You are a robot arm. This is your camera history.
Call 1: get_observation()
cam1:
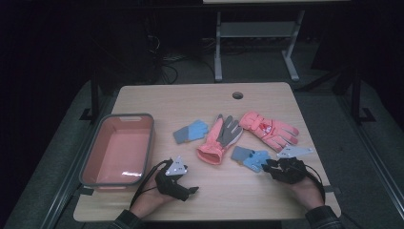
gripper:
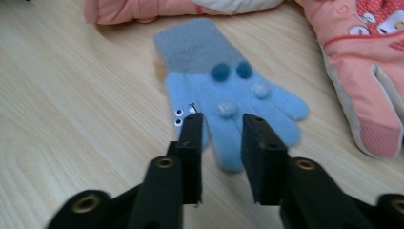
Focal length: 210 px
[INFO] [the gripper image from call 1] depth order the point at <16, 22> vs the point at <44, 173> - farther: point at <16, 22>
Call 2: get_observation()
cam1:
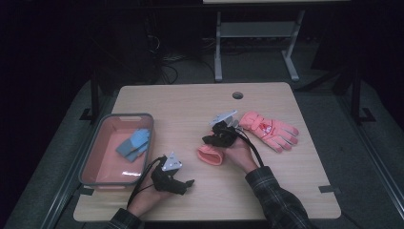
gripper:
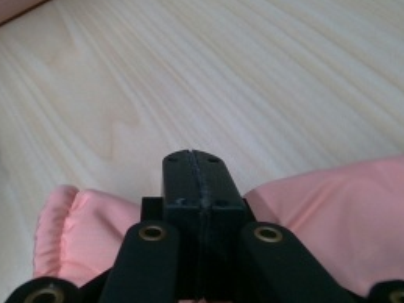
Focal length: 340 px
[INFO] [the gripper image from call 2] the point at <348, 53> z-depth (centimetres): 18.9
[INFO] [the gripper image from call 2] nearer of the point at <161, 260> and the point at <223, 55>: point at <161, 260>
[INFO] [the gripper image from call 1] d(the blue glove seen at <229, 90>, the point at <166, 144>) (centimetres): 6.0
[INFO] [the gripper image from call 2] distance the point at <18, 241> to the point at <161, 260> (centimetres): 10.9
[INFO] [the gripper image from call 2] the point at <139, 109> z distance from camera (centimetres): 17.5
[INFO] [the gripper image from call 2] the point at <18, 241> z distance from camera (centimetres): 14.2
